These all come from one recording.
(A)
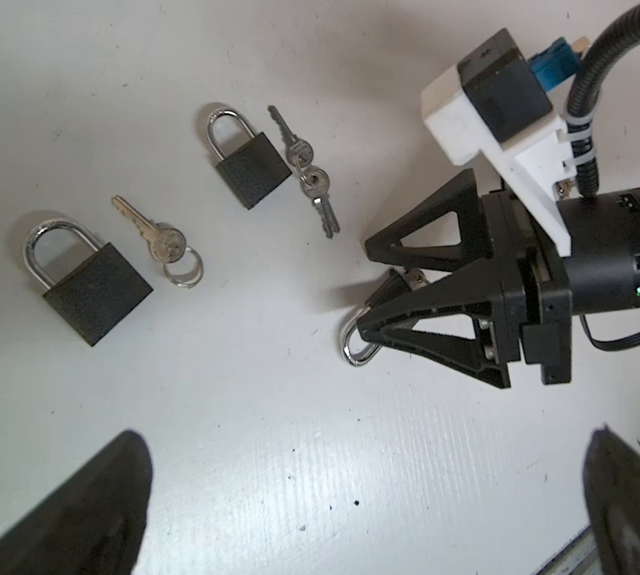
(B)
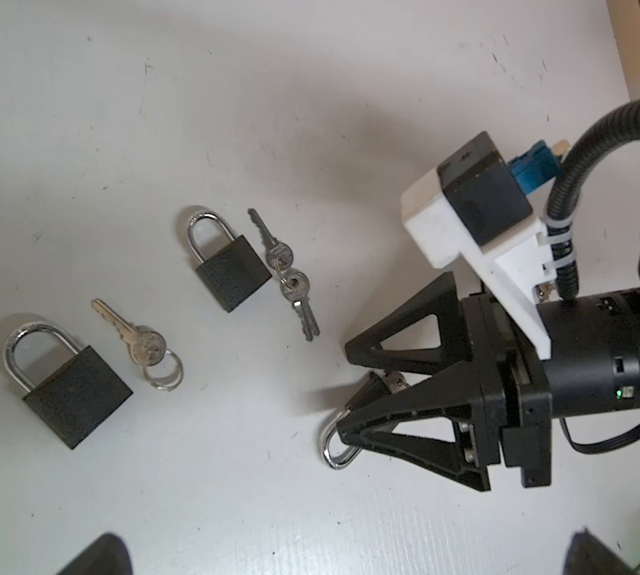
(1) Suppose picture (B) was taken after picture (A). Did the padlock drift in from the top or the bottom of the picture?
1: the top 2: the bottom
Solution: 1: the top
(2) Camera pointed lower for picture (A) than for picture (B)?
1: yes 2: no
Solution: 1: yes
